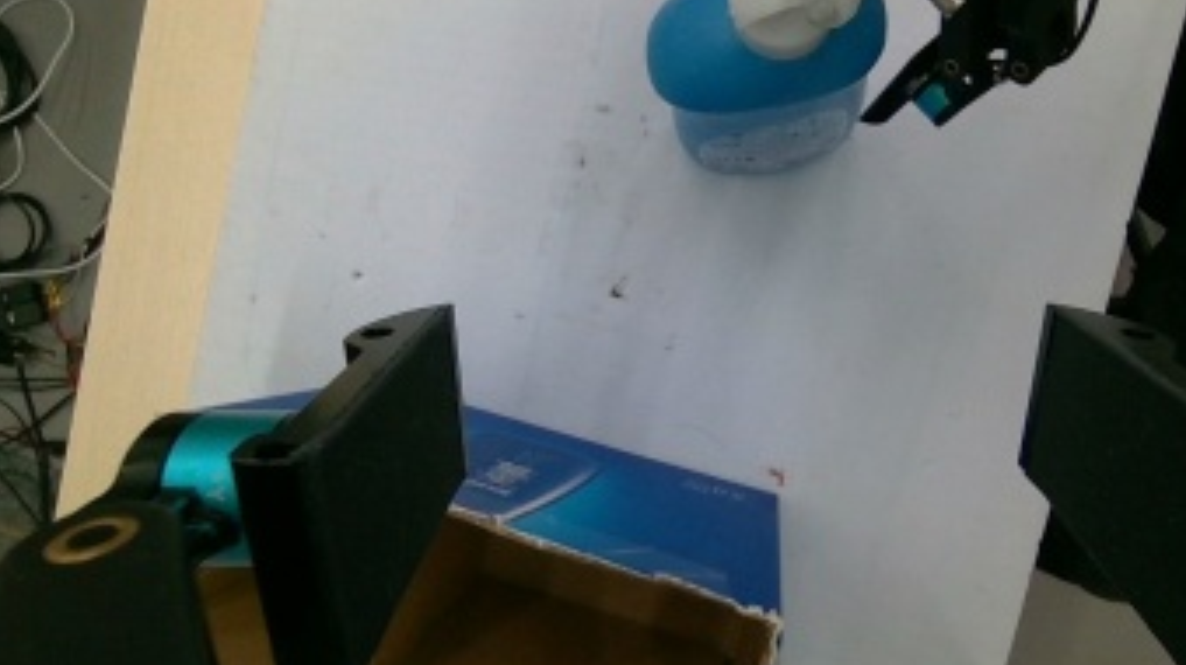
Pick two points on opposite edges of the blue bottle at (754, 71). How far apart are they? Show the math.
Real size ≈ 7.7 cm
Opposite edges: (649, 55), (863, 88)
Size in the image = √((863 - 649)² + (88 - 55)²) = 217 px
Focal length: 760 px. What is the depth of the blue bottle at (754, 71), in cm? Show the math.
Distance = focal length × real size / size in the image = 760 × 7.7 / 217 = 27.0 cm
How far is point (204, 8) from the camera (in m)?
0.464
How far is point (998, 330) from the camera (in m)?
0.409
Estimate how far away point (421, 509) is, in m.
0.091
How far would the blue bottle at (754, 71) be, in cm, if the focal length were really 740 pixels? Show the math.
Distance = focal length × real size / size in the image = 740 × 7.7 / 217 = 26.3 cm
